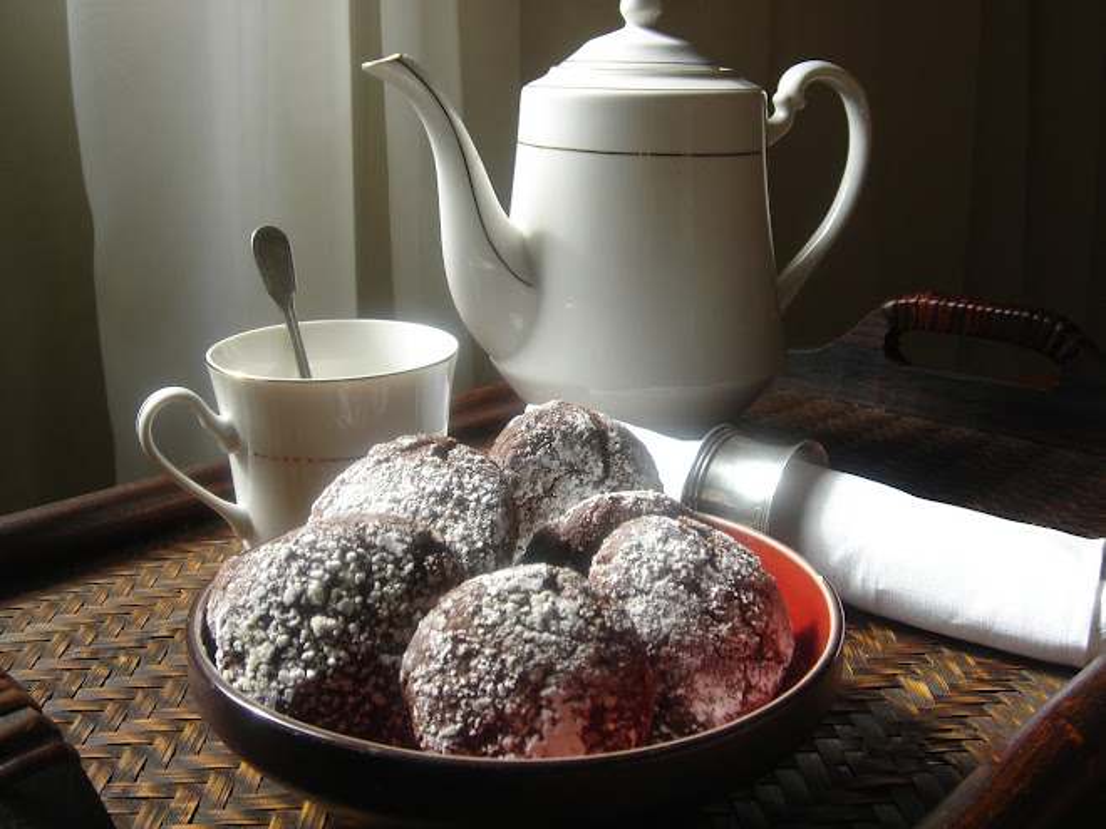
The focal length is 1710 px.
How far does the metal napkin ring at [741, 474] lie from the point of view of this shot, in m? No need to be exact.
0.55m
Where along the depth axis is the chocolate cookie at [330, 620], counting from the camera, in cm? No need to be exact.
41cm
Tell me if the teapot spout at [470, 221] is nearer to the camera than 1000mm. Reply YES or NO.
YES
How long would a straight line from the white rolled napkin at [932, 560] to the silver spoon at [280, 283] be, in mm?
249mm
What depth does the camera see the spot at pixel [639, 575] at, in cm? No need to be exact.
43cm
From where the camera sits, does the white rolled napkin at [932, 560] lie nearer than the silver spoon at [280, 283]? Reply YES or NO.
YES
